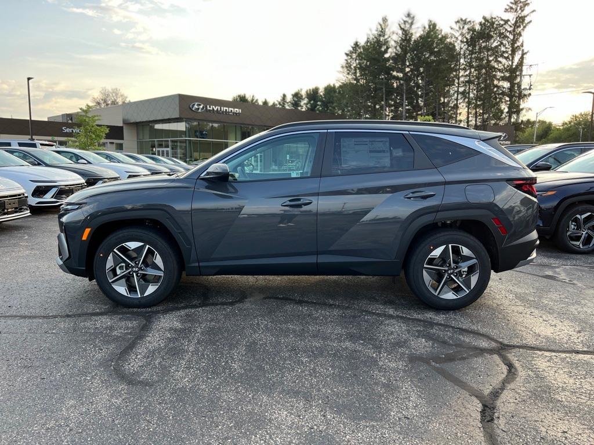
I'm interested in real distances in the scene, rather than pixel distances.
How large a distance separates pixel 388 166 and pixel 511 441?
2473 millimetres

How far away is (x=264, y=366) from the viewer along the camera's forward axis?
9.86ft

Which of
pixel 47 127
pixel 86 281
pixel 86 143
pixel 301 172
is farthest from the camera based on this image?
pixel 47 127

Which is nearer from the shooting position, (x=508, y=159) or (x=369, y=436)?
(x=369, y=436)

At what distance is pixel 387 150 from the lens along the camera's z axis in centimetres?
402

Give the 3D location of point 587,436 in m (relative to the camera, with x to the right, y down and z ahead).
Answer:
(1.59, 1.17, 2.27)

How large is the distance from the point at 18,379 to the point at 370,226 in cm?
296

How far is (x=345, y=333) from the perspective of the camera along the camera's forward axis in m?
3.57

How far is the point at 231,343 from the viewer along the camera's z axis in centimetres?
336

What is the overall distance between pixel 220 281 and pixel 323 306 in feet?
4.65

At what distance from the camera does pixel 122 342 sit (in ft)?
11.0

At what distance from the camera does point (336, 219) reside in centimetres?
386

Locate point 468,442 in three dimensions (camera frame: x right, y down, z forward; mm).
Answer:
(918, 1178, 2215)

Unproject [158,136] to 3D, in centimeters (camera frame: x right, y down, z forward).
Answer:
(-1485, -921, 4434)

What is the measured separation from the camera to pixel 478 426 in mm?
2355

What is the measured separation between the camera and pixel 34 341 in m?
3.37

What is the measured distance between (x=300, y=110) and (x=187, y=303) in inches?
1994

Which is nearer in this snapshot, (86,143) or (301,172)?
(301,172)

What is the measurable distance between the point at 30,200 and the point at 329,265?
827 centimetres

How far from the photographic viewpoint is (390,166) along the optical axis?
398 cm

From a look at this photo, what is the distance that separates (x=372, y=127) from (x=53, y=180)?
834cm

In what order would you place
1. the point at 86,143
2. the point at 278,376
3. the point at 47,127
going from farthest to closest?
the point at 47,127 → the point at 86,143 → the point at 278,376
